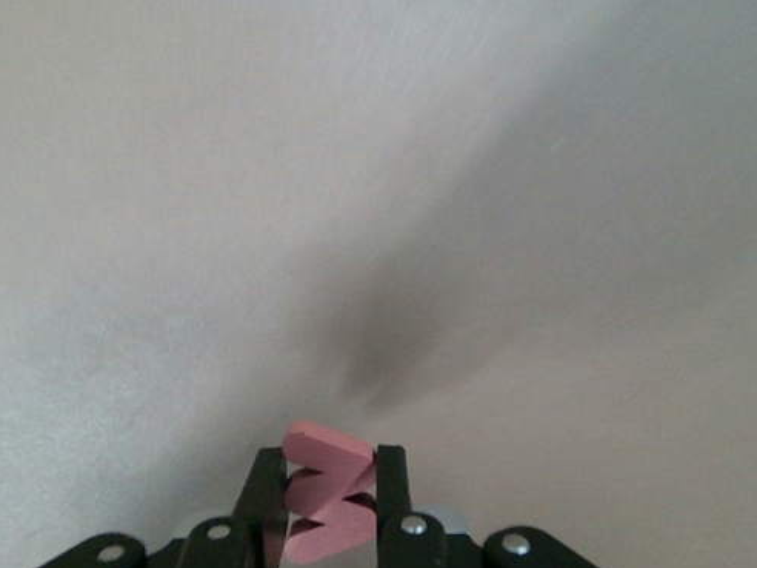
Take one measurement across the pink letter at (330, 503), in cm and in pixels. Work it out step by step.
Actual size ≈ 3.2 cm
Opposite edges: (328, 430), (332, 555)
Apparent size = √((332 - 328)² + (555 - 430)²) = 125 px
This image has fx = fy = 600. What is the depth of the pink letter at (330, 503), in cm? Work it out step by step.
Depth = focal length · actual size / apparent size = 600 · 3.2 / 125 = 15.4 cm
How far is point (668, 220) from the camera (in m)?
0.20
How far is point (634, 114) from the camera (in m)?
0.20
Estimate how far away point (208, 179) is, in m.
0.19
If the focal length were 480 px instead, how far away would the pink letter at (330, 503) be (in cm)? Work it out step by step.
Depth = focal length · actual size / apparent size = 480 · 3.2 / 125 = 12.3 cm
